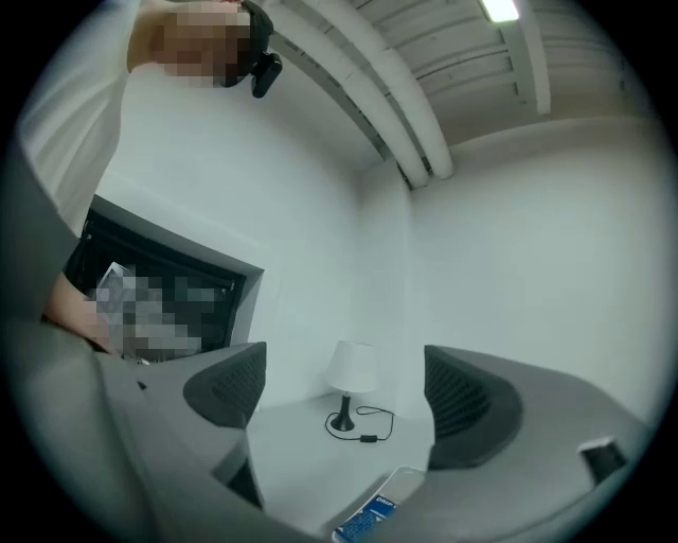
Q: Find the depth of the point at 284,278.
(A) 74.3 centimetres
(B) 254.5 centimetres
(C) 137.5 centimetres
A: (A) 74.3 centimetres
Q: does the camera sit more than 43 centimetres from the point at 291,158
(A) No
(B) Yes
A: (B) Yes
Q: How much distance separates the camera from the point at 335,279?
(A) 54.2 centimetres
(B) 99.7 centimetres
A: (B) 99.7 centimetres
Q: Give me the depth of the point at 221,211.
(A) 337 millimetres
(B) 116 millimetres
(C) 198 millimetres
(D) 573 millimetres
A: (D) 573 millimetres
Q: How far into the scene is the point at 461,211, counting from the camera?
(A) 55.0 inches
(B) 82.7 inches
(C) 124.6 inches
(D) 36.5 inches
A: (D) 36.5 inches
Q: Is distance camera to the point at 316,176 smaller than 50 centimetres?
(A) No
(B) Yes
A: (A) No
